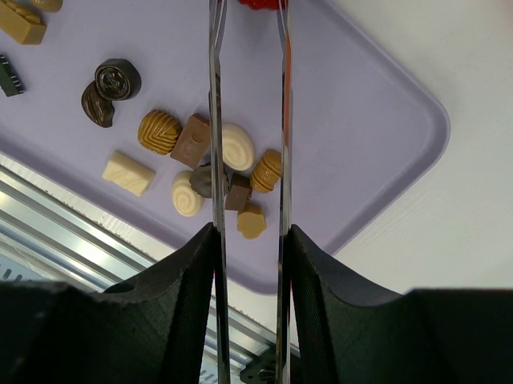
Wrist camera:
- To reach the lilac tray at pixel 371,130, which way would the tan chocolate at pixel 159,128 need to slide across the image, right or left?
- right
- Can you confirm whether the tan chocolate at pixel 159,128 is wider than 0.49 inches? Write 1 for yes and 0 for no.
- 1
